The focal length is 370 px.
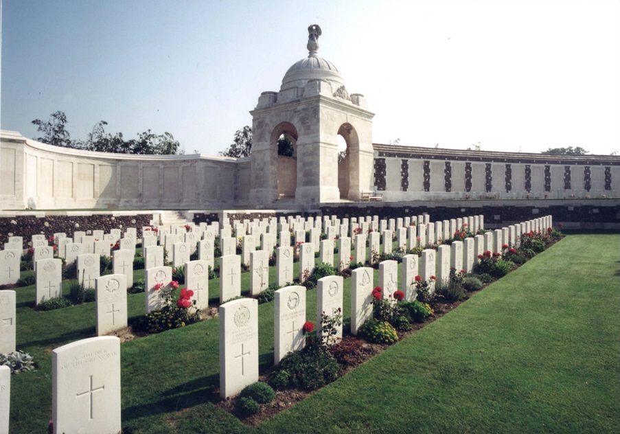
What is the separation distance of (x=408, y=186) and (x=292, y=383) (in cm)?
3125

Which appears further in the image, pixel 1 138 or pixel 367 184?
pixel 367 184

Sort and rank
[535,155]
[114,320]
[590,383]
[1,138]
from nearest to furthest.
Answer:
1. [590,383]
2. [114,320]
3. [1,138]
4. [535,155]

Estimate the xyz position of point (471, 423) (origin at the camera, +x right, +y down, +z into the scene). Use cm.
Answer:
(156, 199, 358)

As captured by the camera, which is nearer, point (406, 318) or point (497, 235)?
point (406, 318)

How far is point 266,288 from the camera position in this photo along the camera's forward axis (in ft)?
27.9

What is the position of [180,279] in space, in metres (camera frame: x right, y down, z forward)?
(-3.25, 1.58, 9.33)

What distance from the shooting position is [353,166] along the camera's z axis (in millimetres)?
29844

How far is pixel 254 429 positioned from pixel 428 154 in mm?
34121

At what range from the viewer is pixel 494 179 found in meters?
36.2

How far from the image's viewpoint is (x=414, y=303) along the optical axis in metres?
6.79

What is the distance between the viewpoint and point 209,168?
1214 inches

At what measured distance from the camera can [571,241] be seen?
15383 mm

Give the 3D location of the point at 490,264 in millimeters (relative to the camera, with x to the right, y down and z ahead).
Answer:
(4768, 1242, 9797)

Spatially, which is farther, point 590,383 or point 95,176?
point 95,176

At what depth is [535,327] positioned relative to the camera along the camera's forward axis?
19.4ft

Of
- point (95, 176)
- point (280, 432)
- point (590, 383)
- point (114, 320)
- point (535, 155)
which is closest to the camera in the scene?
point (280, 432)

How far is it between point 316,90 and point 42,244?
773 inches

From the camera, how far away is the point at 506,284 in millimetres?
8633

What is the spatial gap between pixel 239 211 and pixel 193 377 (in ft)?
52.7

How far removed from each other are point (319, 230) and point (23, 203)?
58.6 ft

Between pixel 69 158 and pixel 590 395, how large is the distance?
30.7m

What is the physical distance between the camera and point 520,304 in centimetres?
712
